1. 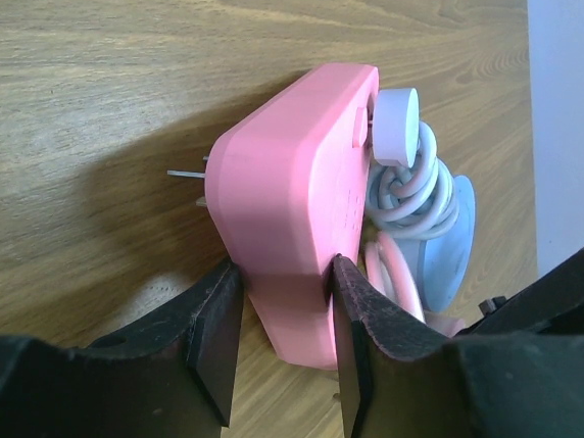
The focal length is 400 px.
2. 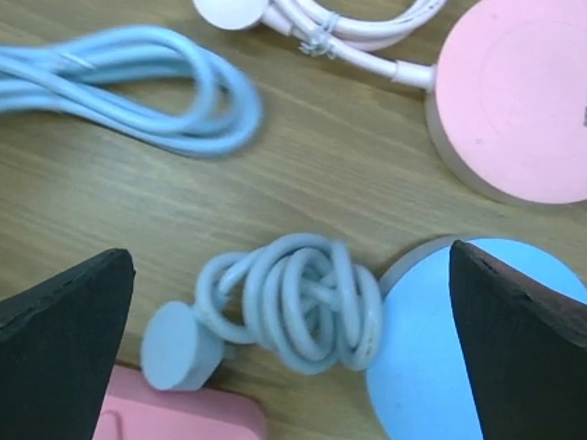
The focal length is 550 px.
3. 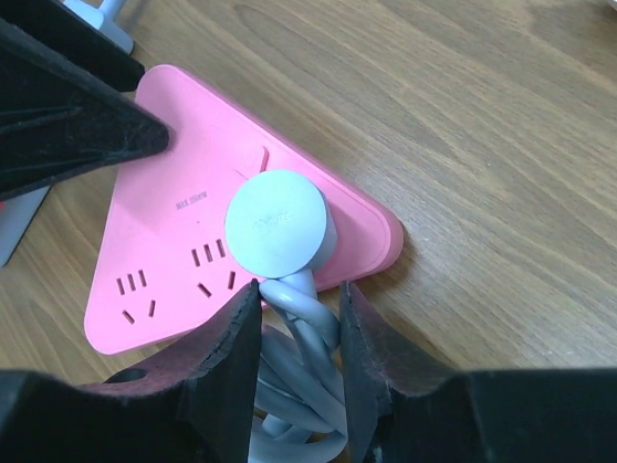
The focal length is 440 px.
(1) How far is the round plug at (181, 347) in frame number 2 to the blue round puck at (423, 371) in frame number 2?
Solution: Roughly 100 mm.
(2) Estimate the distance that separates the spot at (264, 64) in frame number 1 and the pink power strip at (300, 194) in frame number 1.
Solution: Roughly 112 mm.
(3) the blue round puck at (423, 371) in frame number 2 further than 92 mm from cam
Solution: Yes.
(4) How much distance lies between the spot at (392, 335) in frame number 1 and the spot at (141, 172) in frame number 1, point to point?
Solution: Roughly 114 mm.
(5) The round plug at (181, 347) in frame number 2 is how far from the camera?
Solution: Roughly 231 mm.
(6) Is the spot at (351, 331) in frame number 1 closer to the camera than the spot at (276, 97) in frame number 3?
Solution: Yes.
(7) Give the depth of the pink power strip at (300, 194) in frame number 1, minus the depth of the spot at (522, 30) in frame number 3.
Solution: -84 mm.
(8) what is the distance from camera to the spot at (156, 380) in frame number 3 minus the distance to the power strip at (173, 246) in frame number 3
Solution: Roughly -117 mm.
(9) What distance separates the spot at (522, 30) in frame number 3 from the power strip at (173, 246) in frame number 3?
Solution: Roughly 178 mm.
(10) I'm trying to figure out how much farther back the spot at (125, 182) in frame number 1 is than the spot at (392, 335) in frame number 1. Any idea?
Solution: Roughly 71 mm.
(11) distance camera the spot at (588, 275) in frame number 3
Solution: Roughly 161 mm.
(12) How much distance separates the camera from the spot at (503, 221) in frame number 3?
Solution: Roughly 176 mm.
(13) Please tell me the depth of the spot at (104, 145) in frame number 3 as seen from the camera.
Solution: Roughly 166 mm.
